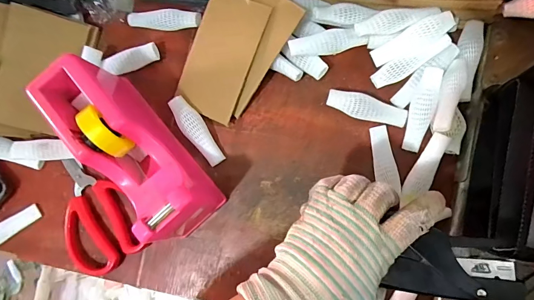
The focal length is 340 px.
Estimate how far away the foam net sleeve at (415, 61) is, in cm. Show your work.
Edges: (371, 82), (452, 42)
True span ≈ 9.9 cm
Span in the image = sqrt((452 - 371)^2 + (82 - 42)^2) = 90 px
Depth = focal length * true span / span in the image = 340 * 9.9 / 90 = 37.4 cm
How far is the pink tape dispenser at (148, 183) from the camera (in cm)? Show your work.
Edges: (55, 60), (191, 232)
True span ≈ 22.9 cm
Span in the image = sqrt((191 - 55)^2 + (232 - 60)^2) = 219 px
Depth = focal length * true span / span in the image = 340 * 22.9 / 219 = 35.6 cm
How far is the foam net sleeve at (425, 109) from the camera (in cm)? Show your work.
Edges: (435, 67), (408, 151)
True span ≈ 9.5 cm
Span in the image = sqrt((435 - 408)^2 + (151 - 67)^2) = 88 px
Depth = focal length * true span / span in the image = 340 * 9.5 / 88 = 36.7 cm
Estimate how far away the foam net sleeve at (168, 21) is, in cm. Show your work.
Edges: (126, 19), (200, 19)
True span ≈ 8.9 cm
Span in the image = 200 - 126 = 74 px
Depth = focal length * true span / span in the image = 340 * 8.9 / 74 = 40.9 cm
